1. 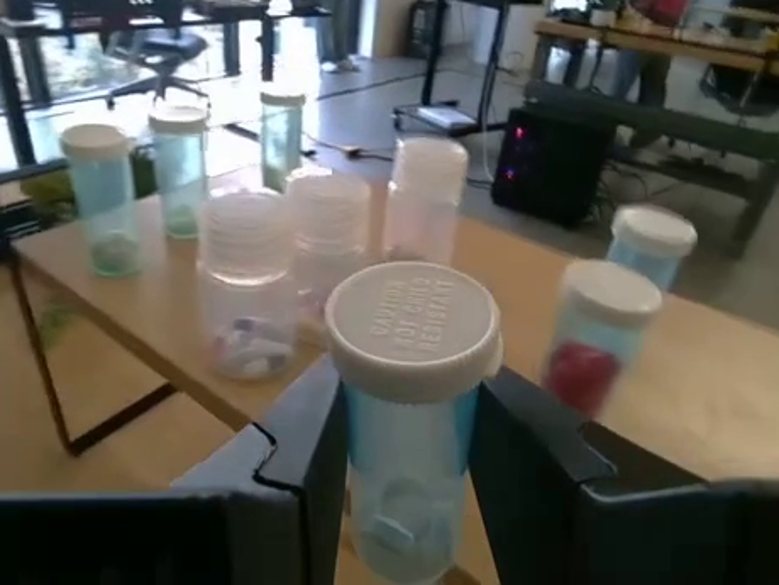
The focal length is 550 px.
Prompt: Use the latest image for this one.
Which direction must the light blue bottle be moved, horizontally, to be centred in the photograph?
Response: left

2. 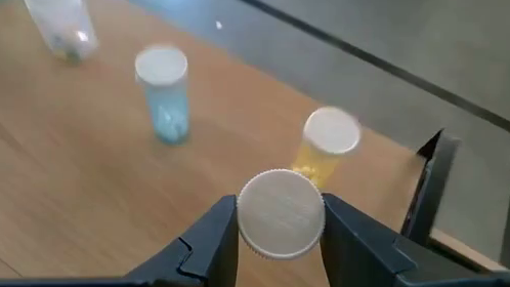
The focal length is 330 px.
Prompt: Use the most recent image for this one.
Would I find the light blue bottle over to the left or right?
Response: left

